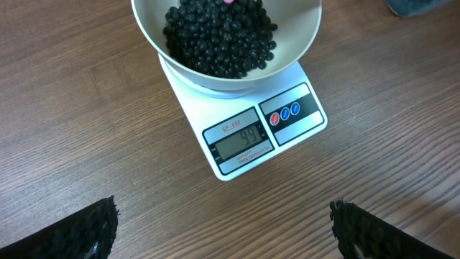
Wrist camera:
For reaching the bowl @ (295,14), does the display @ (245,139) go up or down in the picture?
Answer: up
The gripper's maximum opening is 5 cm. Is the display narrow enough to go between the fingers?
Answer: Yes
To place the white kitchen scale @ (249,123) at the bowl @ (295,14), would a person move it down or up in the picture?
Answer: up
